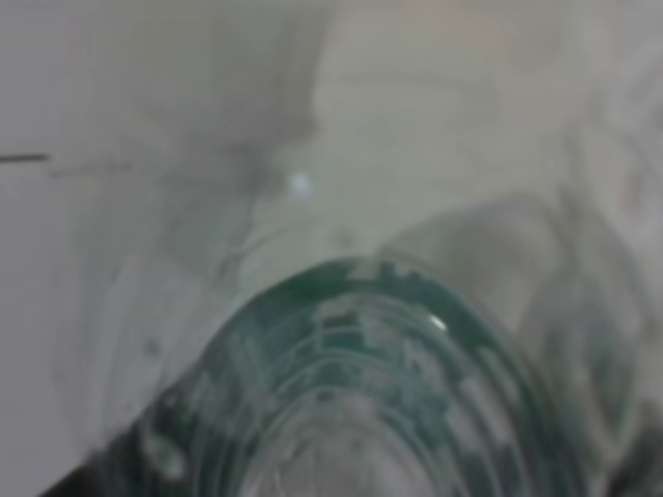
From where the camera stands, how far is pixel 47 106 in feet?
0.85

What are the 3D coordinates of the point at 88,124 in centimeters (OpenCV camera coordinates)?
(-9.7, -4.8, 25.5)

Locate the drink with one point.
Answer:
[363,393]

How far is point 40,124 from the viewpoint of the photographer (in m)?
0.26

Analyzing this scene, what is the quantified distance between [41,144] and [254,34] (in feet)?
0.32

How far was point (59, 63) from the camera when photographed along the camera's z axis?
26.0cm

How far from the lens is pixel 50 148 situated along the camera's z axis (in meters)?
0.26

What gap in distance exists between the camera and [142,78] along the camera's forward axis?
0.26 meters

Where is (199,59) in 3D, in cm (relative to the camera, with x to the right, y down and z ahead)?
(-5.2, -7.4, 25.2)

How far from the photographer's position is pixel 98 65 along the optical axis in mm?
258

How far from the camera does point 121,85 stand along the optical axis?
0.26 metres

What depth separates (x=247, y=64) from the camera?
0.25m
